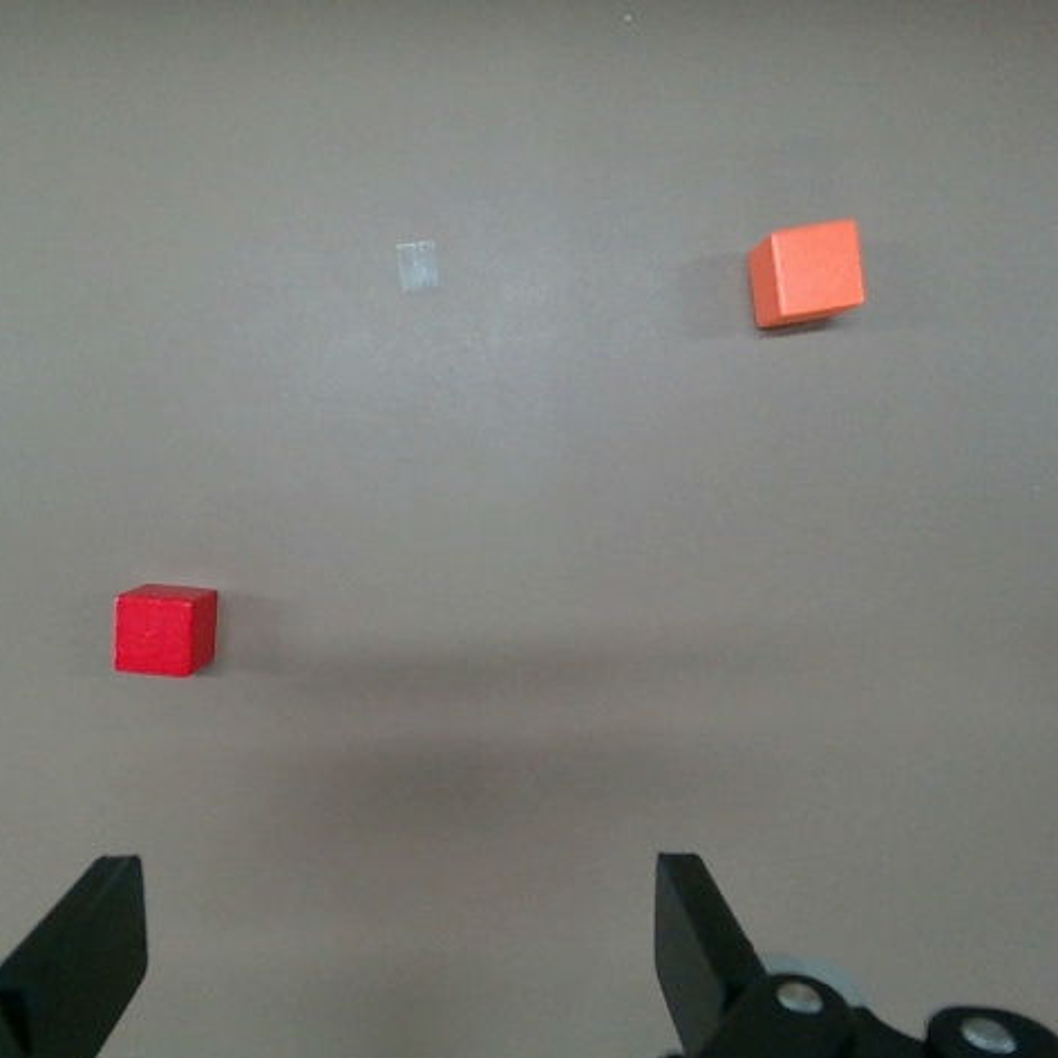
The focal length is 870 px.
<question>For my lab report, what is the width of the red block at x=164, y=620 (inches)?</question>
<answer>2.4 in</answer>
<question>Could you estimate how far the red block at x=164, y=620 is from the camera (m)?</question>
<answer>0.520 m</answer>
